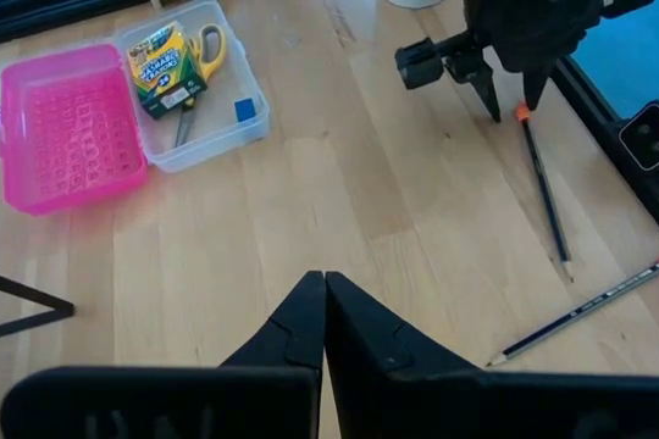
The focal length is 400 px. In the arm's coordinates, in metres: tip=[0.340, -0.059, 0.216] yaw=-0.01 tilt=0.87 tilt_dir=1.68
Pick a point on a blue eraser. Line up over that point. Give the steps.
Blue eraser: at (244, 105)
Spot straight below the gripper: (344, 391)
Error right in the picture ≈ -0.086 m
Error up in the picture ≈ 0.288 m
Picture right, in the arm's axes = (cos(yaw), sin(yaw)) = (cos(-0.01), sin(-0.01)) = (1.000, -0.010)
Picture up, in the arm's axes = (-sin(yaw), cos(yaw)) = (0.010, 1.000)
Move = error right · picture right + error up · picture up = -0.086 · (1.000, -0.010) + 0.288 · (0.010, 1.000) = (-0.083, 0.289) m
Goal = tip + move = (0.340, -0.059) + (-0.083, 0.289) = (0.257, 0.230) m
Length of the move = √((-0.083)² + 0.289²) = 0.301 m
Lined up before the move (within 0.02 m)? 0.301 ≥ 0.02, so no
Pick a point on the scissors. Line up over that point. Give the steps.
Scissors: at (209, 65)
Spot straight below the gripper: (344, 391)
Error right in the picture ≈ -0.130 m
Error up in the picture ≈ 0.352 m
Picture right, in the arm's axes = (cos(yaw), sin(yaw)) = (cos(-0.01), sin(-0.01)) = (1.000, -0.010)
Picture up, in the arm's axes = (-sin(yaw), cos(yaw)) = (0.010, 1.000)
Move = error right · picture right + error up · picture up = -0.130 · (1.000, -0.010) + 0.352 · (0.010, 1.000) = (-0.126, 0.353) m
Goal = tip + move = (0.340, -0.059) + (-0.126, 0.353) = (0.214, 0.294) m
Length of the move = √((-0.126)² + 0.353²) = 0.375 m
Lined up before the move (within 0.02 m)? 0.375 ≥ 0.02, so no
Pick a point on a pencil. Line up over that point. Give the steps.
Pencil: at (548, 328)
Spot straight below the gripper: (344, 391)
Error right in the picture ≈ 0.159 m
Error up in the picture ≈ 0.040 m
Picture right, in the arm's axes = (cos(yaw), sin(yaw)) = (cos(-0.01), sin(-0.01)) = (1.000, -0.010)
Picture up, in the arm's axes = (-sin(yaw), cos(yaw)) = (0.010, 1.000)
Move = error right · picture right + error up · picture up = 0.159 · (1.000, -0.010) + 0.040 · (0.010, 1.000) = (0.159, 0.038) m
Goal = tip + move = (0.340, -0.059) + (0.159, 0.038) = (0.499, -0.021) m
Length of the move = √(0.159² + 0.038²) = 0.163 m
Lined up before the move (within 0.02 m)? 0.163 ≥ 0.02, so no
